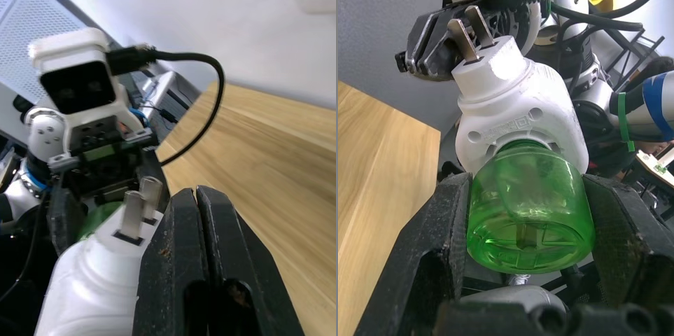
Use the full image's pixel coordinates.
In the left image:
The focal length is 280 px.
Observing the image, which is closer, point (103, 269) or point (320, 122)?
point (103, 269)

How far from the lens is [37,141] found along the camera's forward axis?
10.14 inches

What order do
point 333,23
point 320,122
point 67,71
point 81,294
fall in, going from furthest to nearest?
point 320,122 > point 333,23 > point 67,71 > point 81,294

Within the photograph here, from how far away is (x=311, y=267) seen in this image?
0.281 meters

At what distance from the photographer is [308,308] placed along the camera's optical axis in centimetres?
26.2

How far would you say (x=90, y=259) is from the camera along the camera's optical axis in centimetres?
9.6

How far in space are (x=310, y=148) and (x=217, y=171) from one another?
0.158 metres

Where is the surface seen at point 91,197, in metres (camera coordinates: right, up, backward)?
(-0.055, -0.021, -0.196)

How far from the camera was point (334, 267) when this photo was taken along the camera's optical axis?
0.867 ft

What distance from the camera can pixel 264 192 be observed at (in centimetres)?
37.9

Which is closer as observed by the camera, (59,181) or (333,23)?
(59,181)

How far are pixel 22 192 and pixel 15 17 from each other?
1.092 meters

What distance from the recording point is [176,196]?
87mm

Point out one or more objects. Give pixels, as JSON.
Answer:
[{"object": "prongs", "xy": [134, 213]}]

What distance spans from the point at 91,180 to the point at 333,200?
0.266 m

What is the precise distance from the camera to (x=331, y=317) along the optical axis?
0.801ft

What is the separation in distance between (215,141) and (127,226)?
1.449ft

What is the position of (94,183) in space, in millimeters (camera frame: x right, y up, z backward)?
(-53, -11, -196)
